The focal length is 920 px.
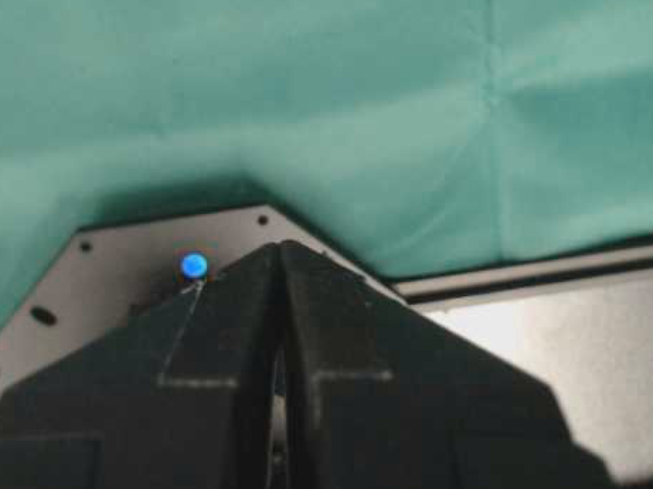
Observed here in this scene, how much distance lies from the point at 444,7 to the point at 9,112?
0.589 ft

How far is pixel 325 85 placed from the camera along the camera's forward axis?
0.379 m

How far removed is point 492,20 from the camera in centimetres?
38.0

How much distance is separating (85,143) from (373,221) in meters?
0.128

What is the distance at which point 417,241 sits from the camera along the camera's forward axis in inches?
16.36

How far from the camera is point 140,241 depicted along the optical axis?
37.8cm

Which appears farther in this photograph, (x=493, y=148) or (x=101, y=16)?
(x=493, y=148)

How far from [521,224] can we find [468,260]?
0.029 meters

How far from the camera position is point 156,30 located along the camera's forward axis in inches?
14.06

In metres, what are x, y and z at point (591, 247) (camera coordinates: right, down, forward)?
(0.122, 0.001, 0.433)

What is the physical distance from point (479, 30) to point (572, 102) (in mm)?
55

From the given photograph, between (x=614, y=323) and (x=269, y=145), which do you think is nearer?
(x=269, y=145)

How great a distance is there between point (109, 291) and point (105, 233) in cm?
2.6

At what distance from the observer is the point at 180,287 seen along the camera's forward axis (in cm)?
38.6

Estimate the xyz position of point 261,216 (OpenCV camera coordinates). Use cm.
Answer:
(-2.7, -1.2, 38.5)

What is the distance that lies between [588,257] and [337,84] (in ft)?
0.483

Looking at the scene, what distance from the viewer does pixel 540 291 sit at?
43.3 centimetres

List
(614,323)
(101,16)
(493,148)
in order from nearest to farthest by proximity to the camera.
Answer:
(101,16) < (493,148) < (614,323)

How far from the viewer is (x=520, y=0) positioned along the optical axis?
1.243ft

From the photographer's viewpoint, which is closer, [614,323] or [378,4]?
[378,4]

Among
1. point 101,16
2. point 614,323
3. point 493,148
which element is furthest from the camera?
point 614,323

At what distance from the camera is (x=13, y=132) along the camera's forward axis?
0.363 meters

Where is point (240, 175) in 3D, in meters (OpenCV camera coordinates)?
(-0.036, -0.029, 0.388)
